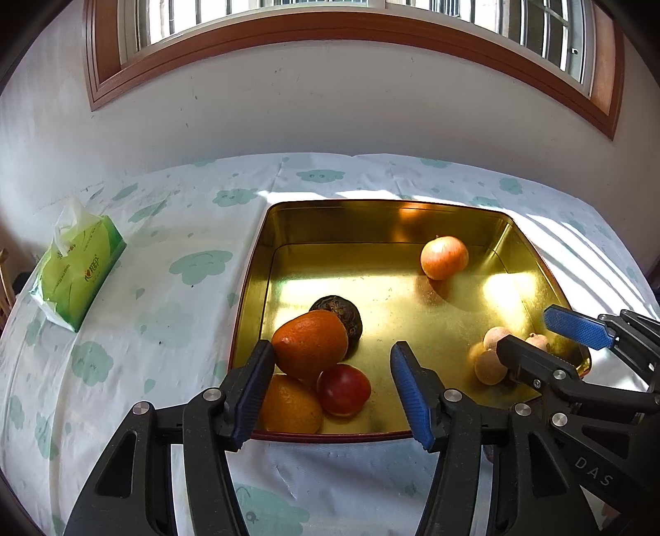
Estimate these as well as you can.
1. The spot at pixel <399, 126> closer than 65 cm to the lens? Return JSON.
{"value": true}
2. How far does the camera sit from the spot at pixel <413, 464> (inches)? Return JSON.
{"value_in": 4.6}
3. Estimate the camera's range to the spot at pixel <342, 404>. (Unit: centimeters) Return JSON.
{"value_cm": 12.4}
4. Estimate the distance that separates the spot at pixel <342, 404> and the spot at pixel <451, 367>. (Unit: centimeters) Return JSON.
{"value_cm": 8.7}
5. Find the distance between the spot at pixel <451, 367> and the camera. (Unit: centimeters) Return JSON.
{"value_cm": 15.9}
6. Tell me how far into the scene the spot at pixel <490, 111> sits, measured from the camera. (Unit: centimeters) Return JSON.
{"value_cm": 39.3}
